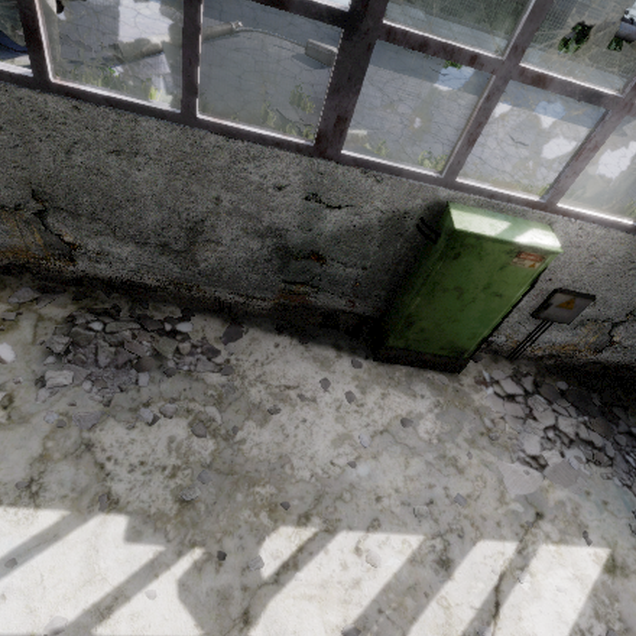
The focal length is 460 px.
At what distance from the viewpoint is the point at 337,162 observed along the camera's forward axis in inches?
200

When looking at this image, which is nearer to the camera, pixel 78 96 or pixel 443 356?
pixel 78 96

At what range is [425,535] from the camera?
17.3 ft

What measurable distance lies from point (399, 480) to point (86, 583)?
3.59 meters

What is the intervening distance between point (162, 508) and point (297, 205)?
12.0 feet

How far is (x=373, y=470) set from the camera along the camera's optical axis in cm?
567

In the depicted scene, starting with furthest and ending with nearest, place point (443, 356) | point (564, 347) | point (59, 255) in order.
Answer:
1. point (564, 347)
2. point (443, 356)
3. point (59, 255)

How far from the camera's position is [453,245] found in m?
5.27

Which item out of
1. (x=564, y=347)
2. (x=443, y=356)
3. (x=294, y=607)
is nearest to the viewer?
(x=294, y=607)

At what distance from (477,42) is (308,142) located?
17.3m

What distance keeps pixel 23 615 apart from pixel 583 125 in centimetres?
1886

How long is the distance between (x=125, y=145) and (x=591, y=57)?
76.2ft

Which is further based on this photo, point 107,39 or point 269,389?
point 107,39

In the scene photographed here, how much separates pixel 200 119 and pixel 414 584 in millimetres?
5373

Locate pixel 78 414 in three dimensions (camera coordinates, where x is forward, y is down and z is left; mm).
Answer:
(5212, 1117, 2732)

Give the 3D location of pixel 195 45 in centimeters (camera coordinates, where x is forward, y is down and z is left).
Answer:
(427, -234, 106)

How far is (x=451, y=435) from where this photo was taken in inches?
249

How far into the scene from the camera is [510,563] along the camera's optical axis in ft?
17.4

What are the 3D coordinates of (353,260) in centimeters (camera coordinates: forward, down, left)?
(605, -71, -46)

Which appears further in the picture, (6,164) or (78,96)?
(6,164)

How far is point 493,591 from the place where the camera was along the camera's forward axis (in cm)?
504

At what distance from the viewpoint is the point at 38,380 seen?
533 centimetres

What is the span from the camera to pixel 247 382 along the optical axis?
6061mm
